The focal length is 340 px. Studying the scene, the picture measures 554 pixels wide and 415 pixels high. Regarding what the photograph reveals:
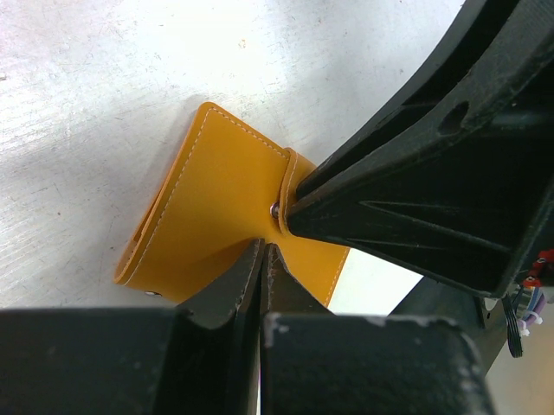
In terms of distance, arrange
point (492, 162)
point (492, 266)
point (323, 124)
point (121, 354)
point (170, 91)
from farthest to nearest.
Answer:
point (323, 124), point (170, 91), point (492, 266), point (492, 162), point (121, 354)

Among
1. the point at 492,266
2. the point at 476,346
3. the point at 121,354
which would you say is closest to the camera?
the point at 121,354

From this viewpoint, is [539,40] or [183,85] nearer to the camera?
[539,40]

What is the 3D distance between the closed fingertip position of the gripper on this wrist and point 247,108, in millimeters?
66

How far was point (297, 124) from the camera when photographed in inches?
6.85

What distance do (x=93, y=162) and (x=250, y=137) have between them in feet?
0.198

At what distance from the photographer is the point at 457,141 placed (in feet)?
0.280

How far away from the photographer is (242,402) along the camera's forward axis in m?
0.076

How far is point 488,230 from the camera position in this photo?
0.342ft

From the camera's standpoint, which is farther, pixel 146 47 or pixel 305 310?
pixel 146 47

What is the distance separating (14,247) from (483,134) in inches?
5.70

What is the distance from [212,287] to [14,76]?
0.093 m

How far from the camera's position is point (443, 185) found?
0.344ft

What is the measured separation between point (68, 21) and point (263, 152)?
83 mm

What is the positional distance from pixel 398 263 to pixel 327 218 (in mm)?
32

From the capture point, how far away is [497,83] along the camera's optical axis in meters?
0.073

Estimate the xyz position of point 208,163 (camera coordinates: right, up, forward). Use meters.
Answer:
(-0.026, 0.019, 0.133)

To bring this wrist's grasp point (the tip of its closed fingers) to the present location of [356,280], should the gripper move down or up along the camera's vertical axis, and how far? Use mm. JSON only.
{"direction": "down", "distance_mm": 26}

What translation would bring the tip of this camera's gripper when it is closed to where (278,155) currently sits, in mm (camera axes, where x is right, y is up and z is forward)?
(6, 42, 1)

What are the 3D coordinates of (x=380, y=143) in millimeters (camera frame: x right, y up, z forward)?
(39, 25, 125)

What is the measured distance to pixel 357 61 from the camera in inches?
7.64

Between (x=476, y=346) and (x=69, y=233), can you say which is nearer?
(x=69, y=233)

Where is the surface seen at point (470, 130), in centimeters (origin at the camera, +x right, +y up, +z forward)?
(4.7, 1.9, 8.2)

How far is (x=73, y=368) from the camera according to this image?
1.19 inches

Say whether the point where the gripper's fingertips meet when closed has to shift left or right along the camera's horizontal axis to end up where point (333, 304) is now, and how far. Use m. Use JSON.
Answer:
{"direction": "right", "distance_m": 0.040}

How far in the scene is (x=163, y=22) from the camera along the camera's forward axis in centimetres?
13.2
